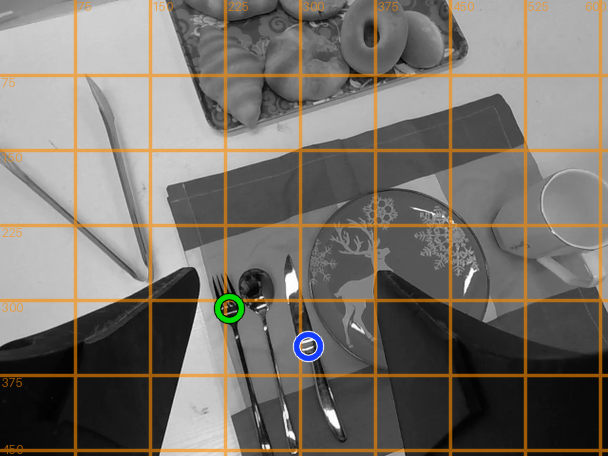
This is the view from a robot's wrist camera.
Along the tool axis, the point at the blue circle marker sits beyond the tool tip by 0.088m.
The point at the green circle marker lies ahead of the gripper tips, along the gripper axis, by 0.124m.
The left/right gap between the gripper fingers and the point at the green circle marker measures 0.077m to the left.
